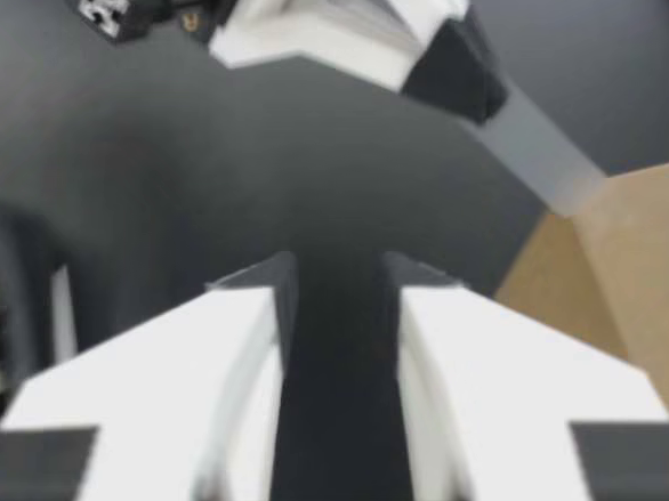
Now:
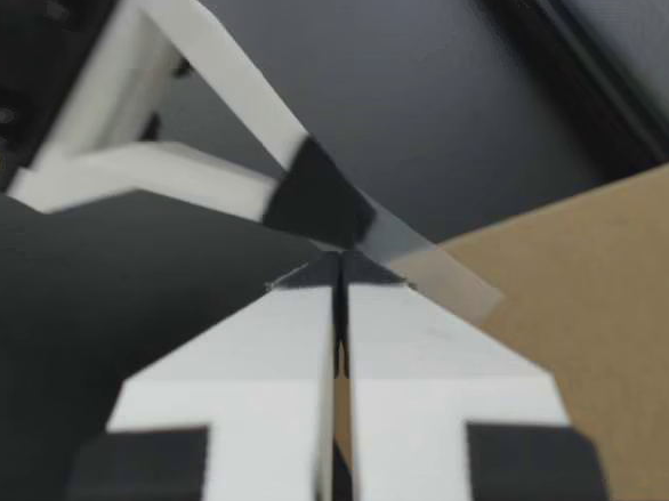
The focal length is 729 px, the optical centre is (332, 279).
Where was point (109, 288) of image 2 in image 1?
[334, 179]
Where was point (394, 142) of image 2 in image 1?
[568, 81]
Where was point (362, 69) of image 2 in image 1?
[546, 14]
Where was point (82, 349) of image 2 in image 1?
[314, 223]
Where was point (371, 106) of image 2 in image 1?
[551, 48]
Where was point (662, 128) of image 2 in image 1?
out of view
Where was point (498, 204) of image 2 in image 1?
[651, 143]
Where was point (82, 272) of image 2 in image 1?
[314, 164]
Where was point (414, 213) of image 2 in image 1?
[579, 144]
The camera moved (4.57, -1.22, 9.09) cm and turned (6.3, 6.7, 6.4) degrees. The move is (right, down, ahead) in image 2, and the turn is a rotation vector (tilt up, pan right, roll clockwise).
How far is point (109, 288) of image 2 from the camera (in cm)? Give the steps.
Same point in image 1: (334, 179)
Lens distortion: small
Without the rotation = (334, 179) rotated by (-6.3, -6.7, -6.4) degrees = (242, 264)
Shift in x = 242 - 109 = 133 px
Pixels from centre = 242 - 332 = -90 px
Depth = (focal length * move right - pixels from centre * move ahead) / shift = (729 * 4.57 - (-90) * 9.09) / 133 = (3331.53 - (-818.1)) / 133 = 4149.63 / 133 = 31.2 cm
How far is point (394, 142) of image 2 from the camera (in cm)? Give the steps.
Same point in image 1: (568, 81)
Lens distortion: small
Without the rotation = (568, 81) rotated by (-6.3, -6.7, -6.4) degrees = (455, 150)
Shift in x = 455 - 394 = 61 px
Pixels from centre = 455 - 332 = 123 px
Depth = (focal length * move right - pixels from centre * move ahead) / shift = (729 * 4.57 - 123 * 9.09) / 61 = (3331.53 - 1118.07) / 61 = 2213.46 / 61 = 36.3 cm
